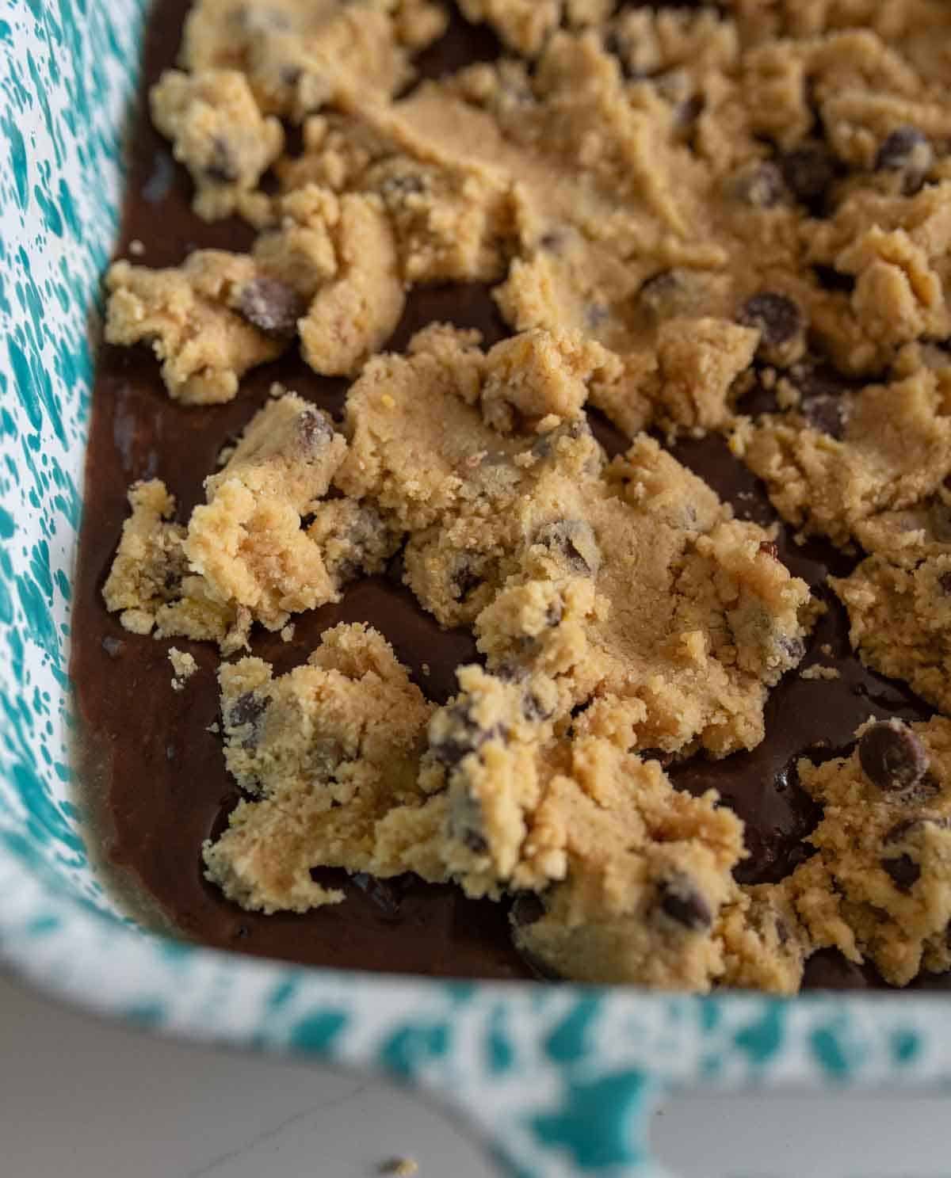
Input: I'd like the real length of the pale tan dough at (573, 544), please. (Unit: millimetres) Just the number.
Output: 75
Input: How wide is the chocolate chip at (892, 756), so I know how far to open the claw (millimetres)? Just the number.
Output: 10
